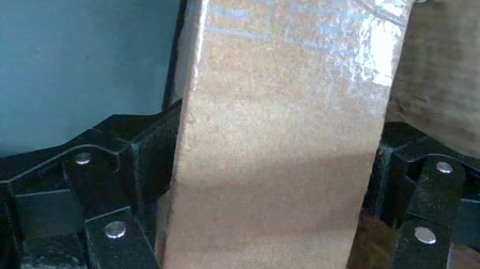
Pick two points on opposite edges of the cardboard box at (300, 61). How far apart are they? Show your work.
Actual size ≈ 5.2 cm
Endpoints: (192, 41), (392, 79)
Apparent size = √((392 - 192)² + (79 - 41)²) = 204 px
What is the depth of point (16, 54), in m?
0.292
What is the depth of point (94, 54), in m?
0.300
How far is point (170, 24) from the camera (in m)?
0.302
